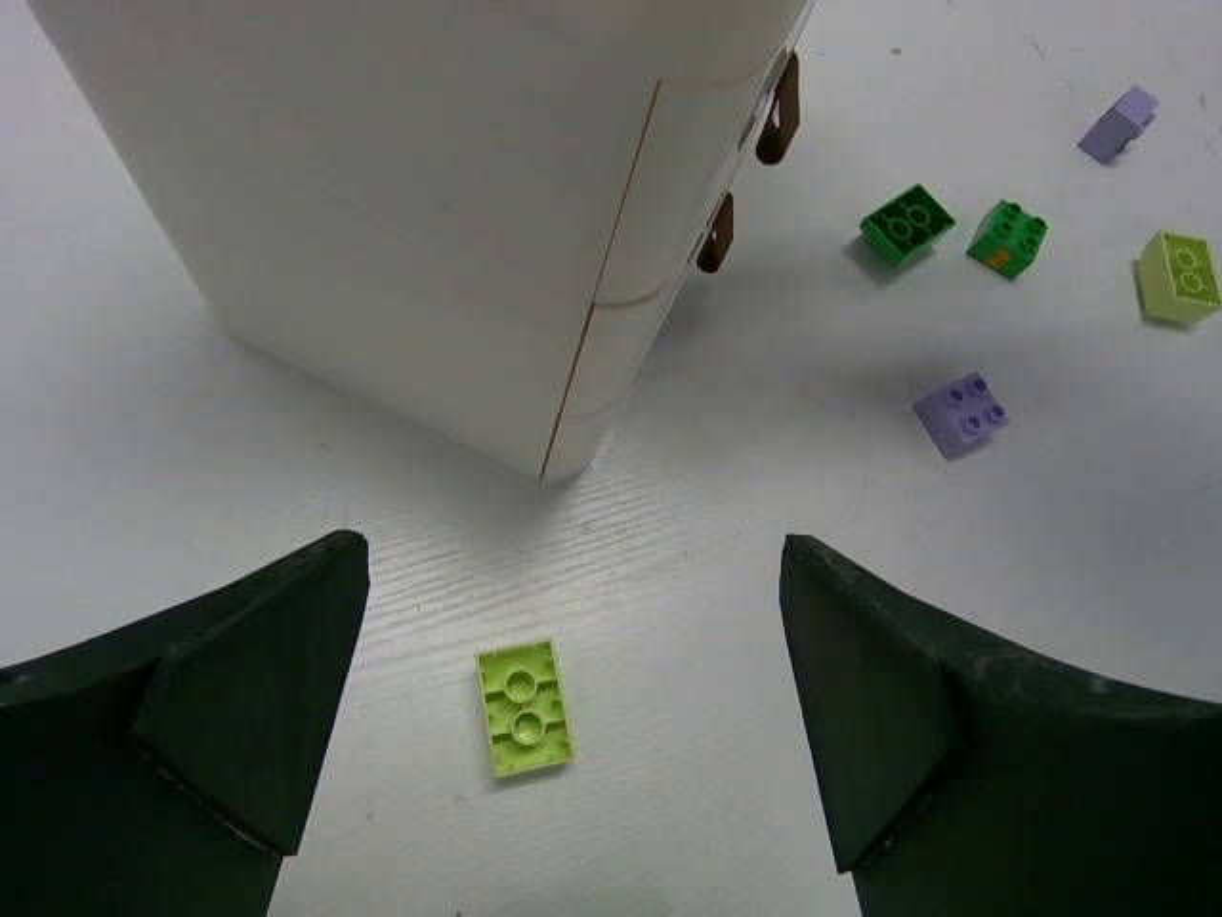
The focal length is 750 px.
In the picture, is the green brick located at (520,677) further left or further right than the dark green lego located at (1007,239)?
left

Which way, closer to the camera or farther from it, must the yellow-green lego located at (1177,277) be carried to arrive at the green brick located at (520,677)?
closer

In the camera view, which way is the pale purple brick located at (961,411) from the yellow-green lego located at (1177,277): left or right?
left

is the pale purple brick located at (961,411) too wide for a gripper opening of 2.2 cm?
yes

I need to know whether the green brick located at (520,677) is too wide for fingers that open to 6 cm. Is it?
no

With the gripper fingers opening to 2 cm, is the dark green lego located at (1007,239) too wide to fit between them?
yes

